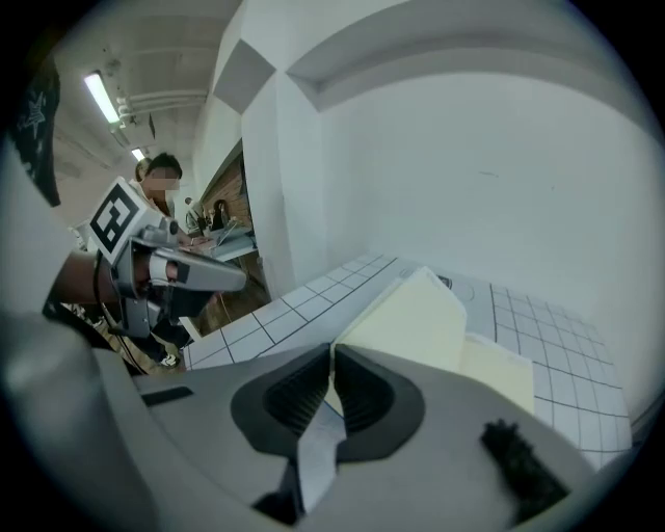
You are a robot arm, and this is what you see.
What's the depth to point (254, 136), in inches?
I'd estimate 22 inches.
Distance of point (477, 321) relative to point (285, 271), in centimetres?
Around 70 centimetres, point to point.
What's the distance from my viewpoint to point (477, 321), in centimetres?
It's roughly 24 centimetres from the lens.
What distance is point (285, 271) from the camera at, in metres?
Roughly 0.71 metres from the viewpoint.
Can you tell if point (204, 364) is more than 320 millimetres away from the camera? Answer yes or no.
no
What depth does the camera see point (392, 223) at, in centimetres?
Close to 50 centimetres.
